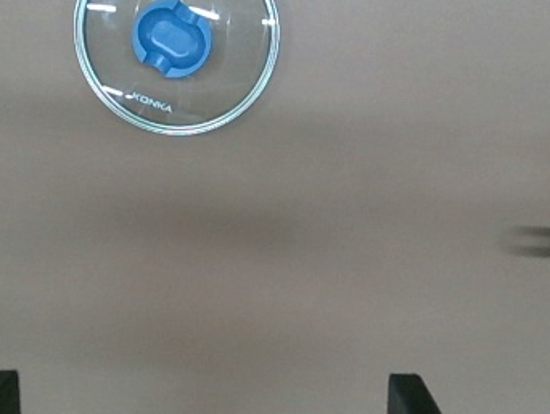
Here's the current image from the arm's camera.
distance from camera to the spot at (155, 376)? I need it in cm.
62.7 centimeters from the camera.

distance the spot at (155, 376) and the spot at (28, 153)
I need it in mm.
The distance is about 250 millimeters.

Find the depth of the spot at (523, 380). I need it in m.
0.658 meters.

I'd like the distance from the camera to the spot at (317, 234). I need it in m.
0.589 meters, roughly.

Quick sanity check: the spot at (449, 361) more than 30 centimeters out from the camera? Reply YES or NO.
YES

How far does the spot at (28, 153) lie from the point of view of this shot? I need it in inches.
About 21.4 inches from the camera.

